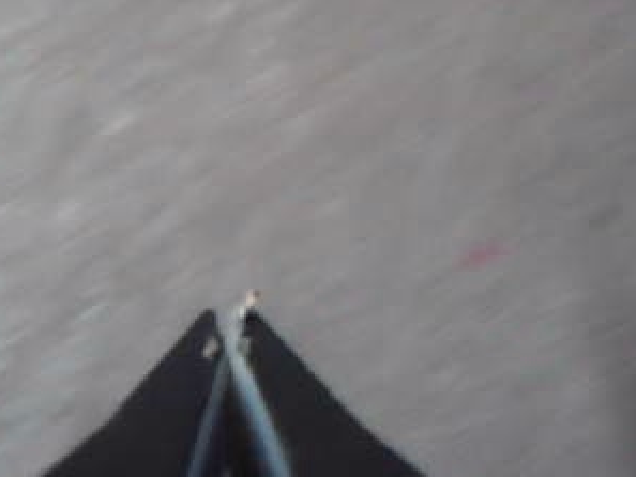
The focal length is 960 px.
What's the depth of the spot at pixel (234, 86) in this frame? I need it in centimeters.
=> 44.3 centimeters.
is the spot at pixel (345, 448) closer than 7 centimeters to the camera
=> No.
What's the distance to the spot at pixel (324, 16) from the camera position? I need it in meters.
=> 0.446 meters.
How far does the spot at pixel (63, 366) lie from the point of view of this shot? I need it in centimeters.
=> 36.1 centimeters.
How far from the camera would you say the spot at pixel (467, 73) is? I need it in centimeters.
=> 36.2 centimeters.
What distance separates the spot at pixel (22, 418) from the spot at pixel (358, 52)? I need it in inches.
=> 7.9 inches.
